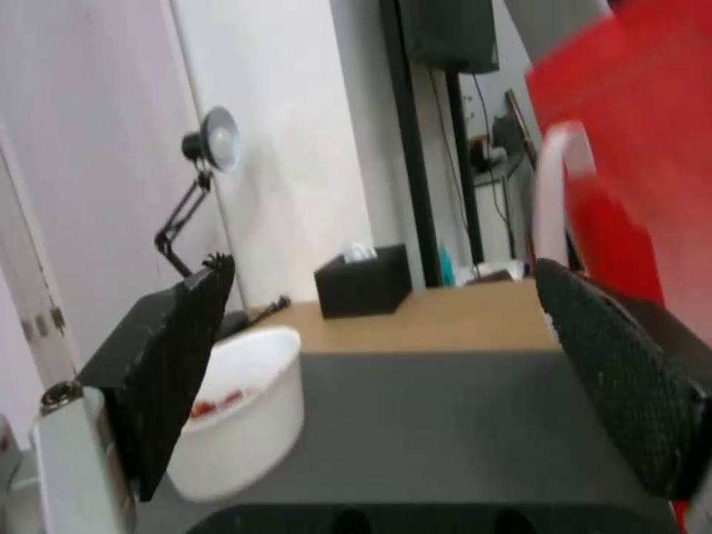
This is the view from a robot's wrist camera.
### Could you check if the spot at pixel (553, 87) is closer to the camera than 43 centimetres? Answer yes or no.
yes

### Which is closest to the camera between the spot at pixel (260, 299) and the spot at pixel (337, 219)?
spot at pixel (337, 219)

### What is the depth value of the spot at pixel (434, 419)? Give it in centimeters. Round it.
48

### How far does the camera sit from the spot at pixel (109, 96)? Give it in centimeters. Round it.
118

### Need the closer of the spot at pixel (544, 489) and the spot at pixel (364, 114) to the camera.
spot at pixel (544, 489)

